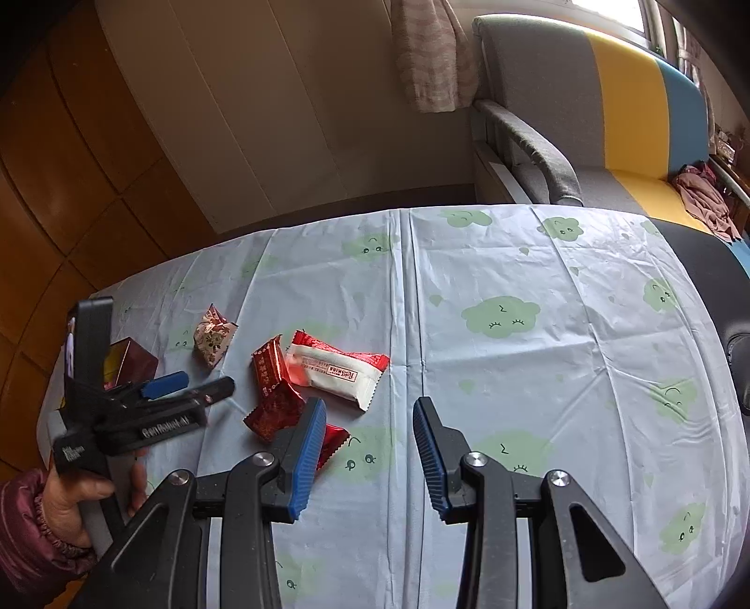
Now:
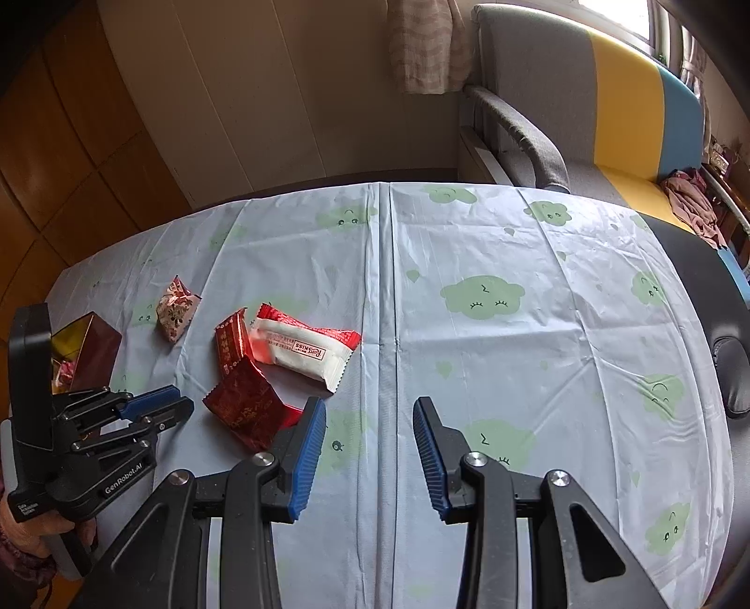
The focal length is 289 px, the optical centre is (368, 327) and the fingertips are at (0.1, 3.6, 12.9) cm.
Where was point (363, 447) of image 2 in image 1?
[394, 459]
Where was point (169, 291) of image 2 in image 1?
[205, 318]
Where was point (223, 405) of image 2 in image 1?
[263, 424]
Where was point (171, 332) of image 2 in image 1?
[209, 357]
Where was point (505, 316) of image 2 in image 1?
[522, 334]
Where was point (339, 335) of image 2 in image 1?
[369, 358]
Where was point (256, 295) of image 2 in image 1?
[290, 322]
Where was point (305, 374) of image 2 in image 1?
[339, 394]
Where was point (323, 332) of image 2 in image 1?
[354, 356]
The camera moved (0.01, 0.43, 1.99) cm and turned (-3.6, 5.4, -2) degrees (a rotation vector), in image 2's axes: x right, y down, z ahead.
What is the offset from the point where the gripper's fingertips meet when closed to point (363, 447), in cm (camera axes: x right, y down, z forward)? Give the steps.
In image 1: (394, 459)
Lens distortion: small
With the camera's turn undone = (394, 459) rotated by (3.6, -5.4, 2) degrees = (362, 438)
Parallax in y = 438 − 447 = -9 px, too small to triangulate
Estimated depth ≈ 17.4 cm
Right of the camera ≈ -0.3 cm
Down from the camera ≈ 7.7 cm
From the fingertips = (right, down, depth) − fingertips = (-0.3, 7.7, 17.4) − (0.1, 3.6, 12.9) = (-0.4, 4.1, 4.5) cm
If I closed now, would that point be between the fingertips? no
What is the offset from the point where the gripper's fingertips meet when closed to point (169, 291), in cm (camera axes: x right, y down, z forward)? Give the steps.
In image 1: (205, 318)
Lens distortion: too large to triangulate
Estimated depth ≈ 25.2 cm
Right of the camera ≈ -21.2 cm
Down from the camera ≈ -3.8 cm
From the fingertips = (right, down, depth) − fingertips = (-21.2, -3.8, 25.2) − (0.1, 3.6, 12.9) = (-21.3, -7.4, 12.3) cm
If I closed now, would that point be between the fingertips? no
